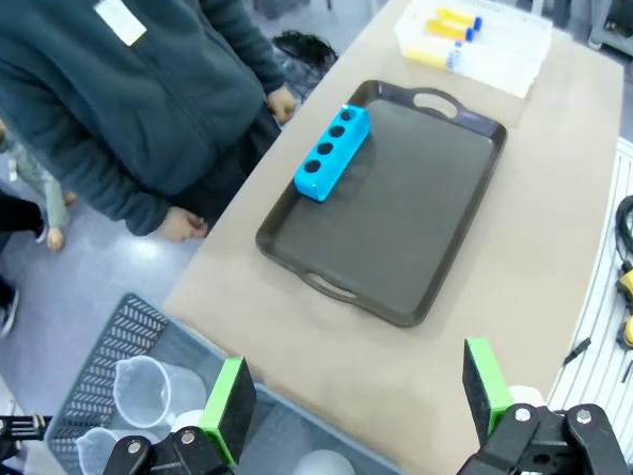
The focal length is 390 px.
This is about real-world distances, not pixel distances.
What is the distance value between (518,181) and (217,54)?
573 mm

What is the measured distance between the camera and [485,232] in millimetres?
560

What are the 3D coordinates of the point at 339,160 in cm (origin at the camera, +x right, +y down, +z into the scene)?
(3.8, -12.5, 62.0)

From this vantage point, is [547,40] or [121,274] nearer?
[547,40]

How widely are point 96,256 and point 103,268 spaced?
9.9 centimetres

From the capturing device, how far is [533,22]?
65.0 cm

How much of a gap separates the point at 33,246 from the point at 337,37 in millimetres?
2313

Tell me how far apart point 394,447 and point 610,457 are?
47.1 cm

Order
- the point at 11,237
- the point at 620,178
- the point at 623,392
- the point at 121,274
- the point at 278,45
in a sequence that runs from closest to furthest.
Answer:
the point at 623,392, the point at 620,178, the point at 121,274, the point at 278,45, the point at 11,237

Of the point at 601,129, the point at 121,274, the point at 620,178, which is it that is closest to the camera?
the point at 601,129

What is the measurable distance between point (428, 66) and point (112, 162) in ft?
2.11

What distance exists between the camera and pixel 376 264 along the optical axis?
1.876 ft

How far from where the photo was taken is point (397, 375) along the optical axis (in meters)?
0.50

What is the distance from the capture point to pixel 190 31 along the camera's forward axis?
565mm

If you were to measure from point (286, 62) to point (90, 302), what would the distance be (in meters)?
1.64

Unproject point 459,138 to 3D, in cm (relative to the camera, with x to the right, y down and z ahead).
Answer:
(24.9, -17.5, 63.3)

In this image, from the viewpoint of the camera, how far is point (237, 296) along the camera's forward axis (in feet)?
1.97

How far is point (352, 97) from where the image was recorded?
0.68 meters

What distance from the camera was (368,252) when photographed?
581 mm

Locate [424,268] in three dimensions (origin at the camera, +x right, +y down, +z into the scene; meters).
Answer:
(0.158, 0.045, 0.554)

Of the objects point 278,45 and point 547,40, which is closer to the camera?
point 547,40

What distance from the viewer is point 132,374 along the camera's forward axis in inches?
18.58
